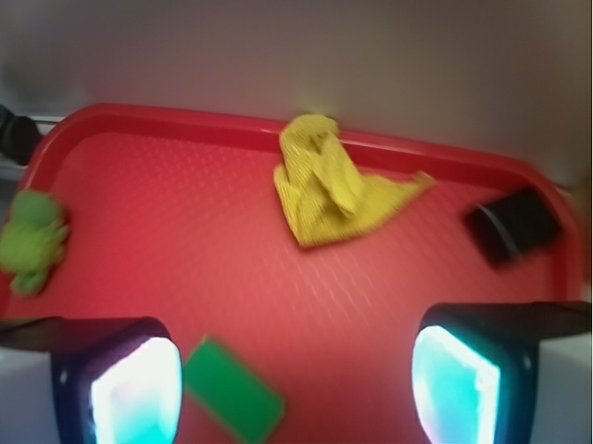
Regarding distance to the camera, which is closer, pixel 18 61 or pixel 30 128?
pixel 18 61

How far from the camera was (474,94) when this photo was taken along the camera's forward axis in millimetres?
168

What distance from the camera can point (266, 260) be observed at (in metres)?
0.210

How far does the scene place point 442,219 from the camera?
0.683 ft

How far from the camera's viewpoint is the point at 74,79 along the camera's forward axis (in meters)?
0.227

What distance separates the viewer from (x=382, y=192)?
8.03 inches

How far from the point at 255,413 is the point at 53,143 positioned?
0.261m

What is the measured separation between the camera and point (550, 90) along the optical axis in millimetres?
151

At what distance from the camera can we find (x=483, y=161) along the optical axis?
201 millimetres

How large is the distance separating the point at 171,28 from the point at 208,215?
12.1 cm

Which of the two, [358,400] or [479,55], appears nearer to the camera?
[479,55]

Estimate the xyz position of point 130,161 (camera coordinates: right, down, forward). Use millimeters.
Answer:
(-122, -53, 243)

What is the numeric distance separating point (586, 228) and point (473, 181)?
0.271ft

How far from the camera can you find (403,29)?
0.485 feet

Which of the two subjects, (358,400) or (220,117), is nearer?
(358,400)

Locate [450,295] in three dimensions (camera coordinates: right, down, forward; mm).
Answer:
(110, 45, 194)

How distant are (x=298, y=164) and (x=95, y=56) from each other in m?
0.165

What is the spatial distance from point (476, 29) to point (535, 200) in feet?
0.387

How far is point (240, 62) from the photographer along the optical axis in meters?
0.187

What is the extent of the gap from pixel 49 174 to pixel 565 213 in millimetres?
390

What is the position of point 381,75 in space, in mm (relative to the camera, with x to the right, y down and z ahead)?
(58, -88, 174)

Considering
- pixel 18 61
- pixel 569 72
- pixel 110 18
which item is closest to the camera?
pixel 569 72

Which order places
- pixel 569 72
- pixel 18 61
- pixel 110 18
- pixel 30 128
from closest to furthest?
pixel 569 72 → pixel 110 18 → pixel 18 61 → pixel 30 128
